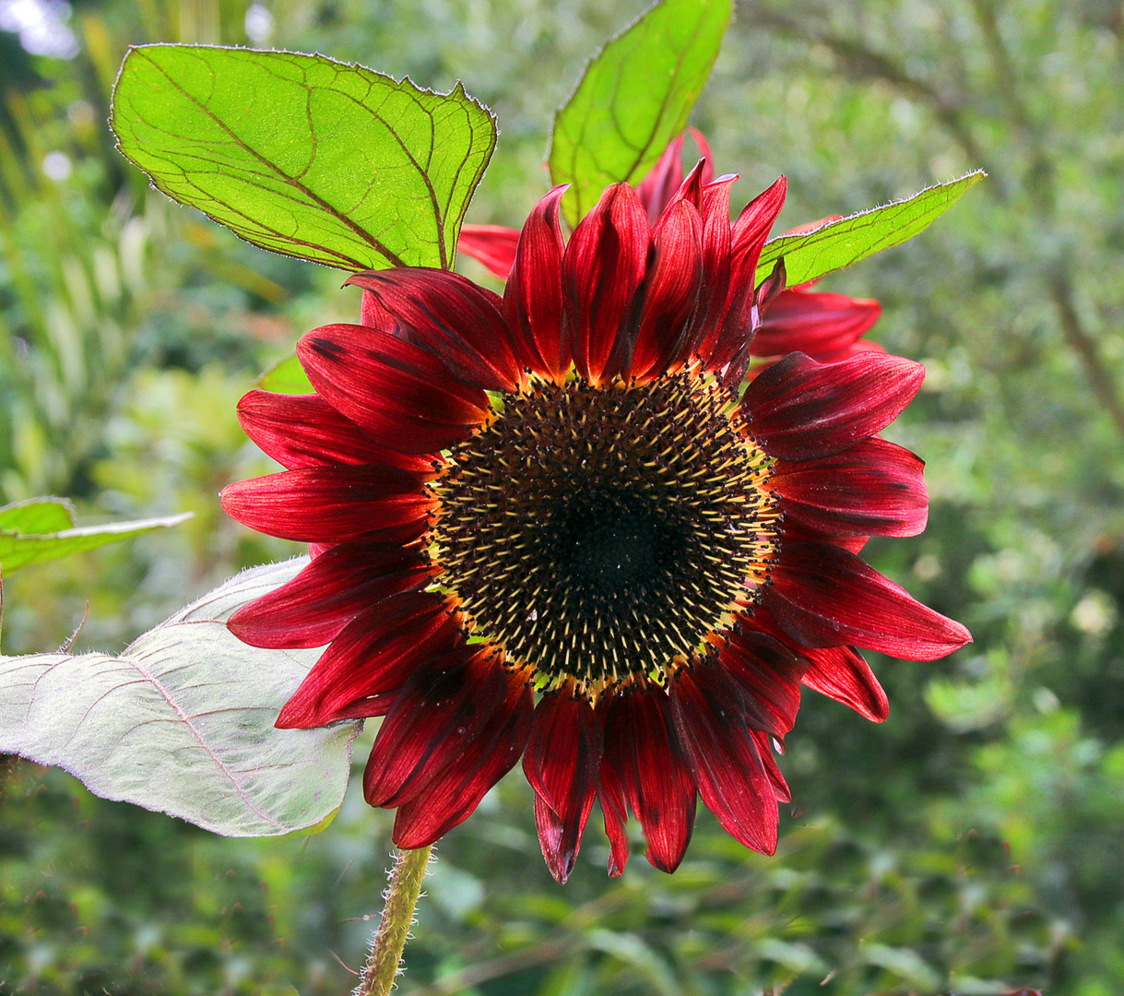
Q: Before the grasp: does the flower disk florets fit within a 4 cm grip aperture? (yes/no)
A: no
Q: How long do you think the red petal at [329, 503] is?
A: 4.2 cm
Q: Would you mind estimating how wide the red sunflower at [588, 528] is?
A: 14.3 cm
Q: Tell me the distance from the viewpoint to the flower disk florets.
A: 30.8 cm
Q: depth of the red sunflower at [588, 528]
A: 30.9 cm
